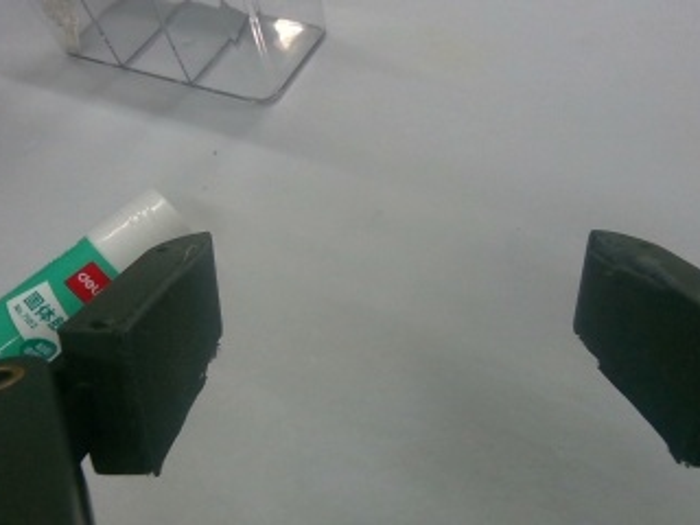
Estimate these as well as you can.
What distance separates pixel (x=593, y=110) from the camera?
189 mm
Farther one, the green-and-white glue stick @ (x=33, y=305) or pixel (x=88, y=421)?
the green-and-white glue stick @ (x=33, y=305)
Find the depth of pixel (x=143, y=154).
203 mm
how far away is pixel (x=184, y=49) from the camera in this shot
205 mm
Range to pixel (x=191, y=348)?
87 mm
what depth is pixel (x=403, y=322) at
151 mm
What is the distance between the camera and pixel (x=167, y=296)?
79 mm
